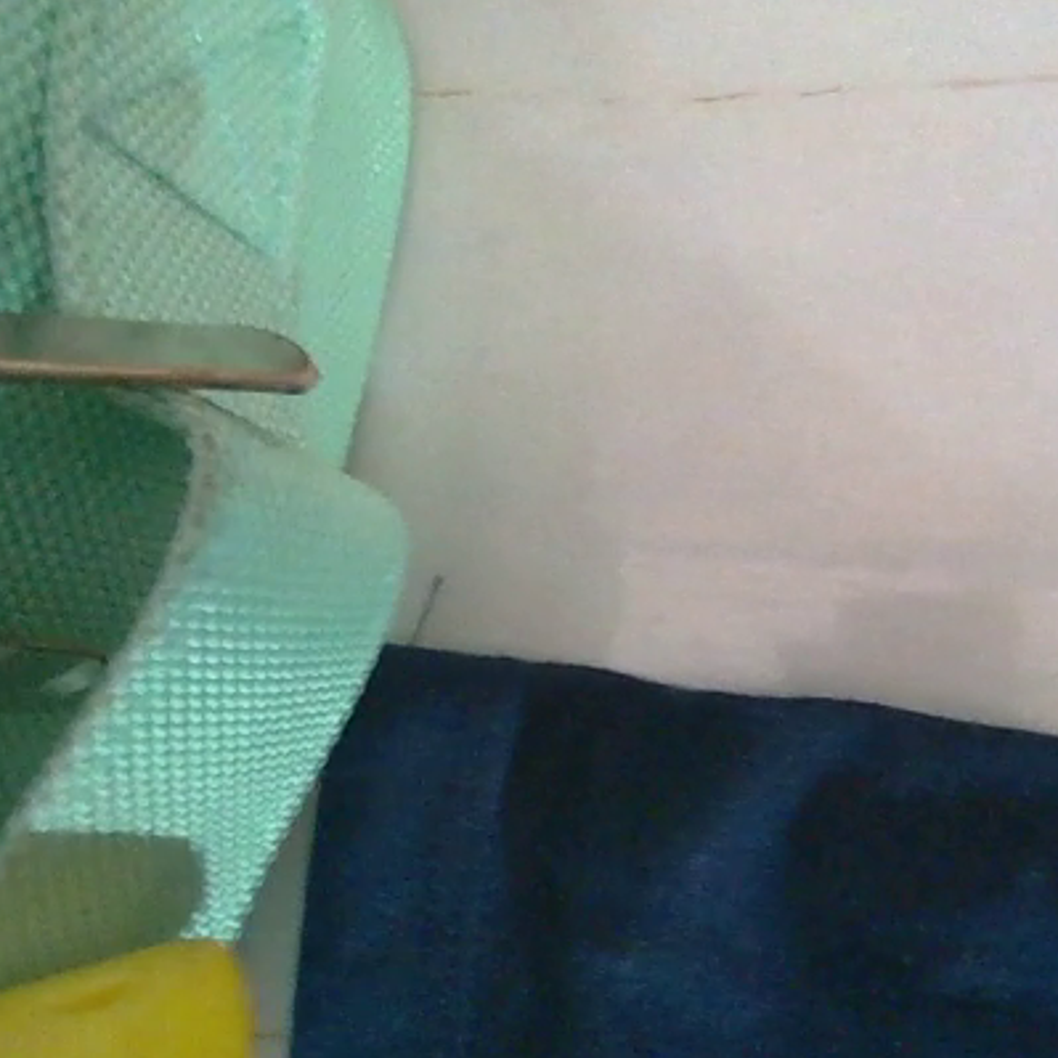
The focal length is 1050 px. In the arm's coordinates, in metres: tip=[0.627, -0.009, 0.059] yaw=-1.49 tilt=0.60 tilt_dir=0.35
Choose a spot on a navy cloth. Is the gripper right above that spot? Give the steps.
Navy cloth: pixel (666, 966)
Where the gripper would land: (720, 935)
Offset right in the image ≈ -0.006 m
Offset up in the image ≈ -0.004 m
Image right, in the arm's axes = (cos(yaw), sin(yaw)) = (cos(-1.49), sin(-1.49)) = (0.081, -0.997)
Image up, in the arm's axes = (-sin(yaw), cos(yaw)) = (0.997, 0.081)
Move = offset right × image right + offset up × image up = -0.006 × (0.081, -0.997) + (-0.004) × (0.997, 0.081) = (-0.004, 0.006) m
Target = tip + move = (0.627, -0.009) + (-0.004, 0.006) = (0.623, -0.003) m
Distance to move = √((-0.004)² + 0.006²) = 0.007 m
Lined up (within 0.02 m)? 0.007 < 0.02, so yes
